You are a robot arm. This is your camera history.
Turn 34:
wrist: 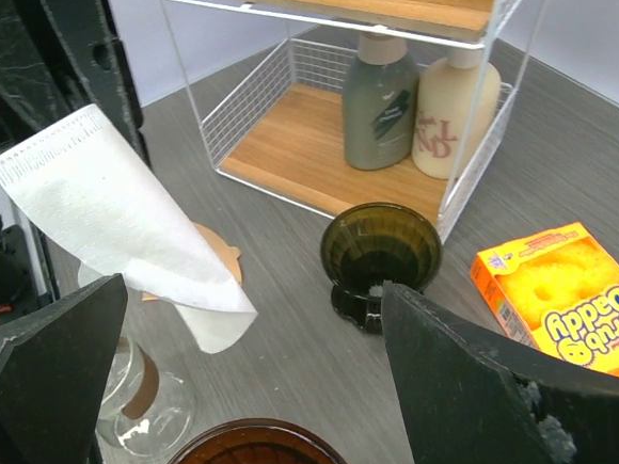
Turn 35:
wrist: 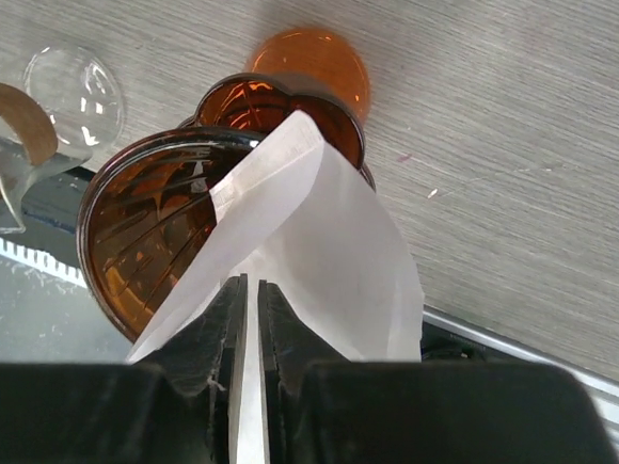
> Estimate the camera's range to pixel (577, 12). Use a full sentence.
The distance between the lens and pixel (577, 12) is 28.1 centimeters.
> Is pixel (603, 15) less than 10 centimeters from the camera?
No.
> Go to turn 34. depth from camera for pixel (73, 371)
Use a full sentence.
The camera is separated from pixel (73, 371) by 10.4 centimeters.
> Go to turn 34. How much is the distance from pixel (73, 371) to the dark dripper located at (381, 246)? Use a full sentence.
The segment joining pixel (73, 371) and the dark dripper located at (381, 246) has a length of 38.8 centimeters.
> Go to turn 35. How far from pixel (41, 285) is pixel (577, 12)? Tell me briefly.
Straight-line distance, pixel (577, 12) to pixel (41, 285): 50.3 centimeters.
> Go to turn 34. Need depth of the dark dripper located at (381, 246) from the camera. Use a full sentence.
The dark dripper located at (381, 246) appears at a camera distance of 47.0 centimeters.
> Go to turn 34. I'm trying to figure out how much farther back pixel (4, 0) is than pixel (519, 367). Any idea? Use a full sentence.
The depth of pixel (4, 0) minus the depth of pixel (519, 367) comes out to 5.8 centimeters.
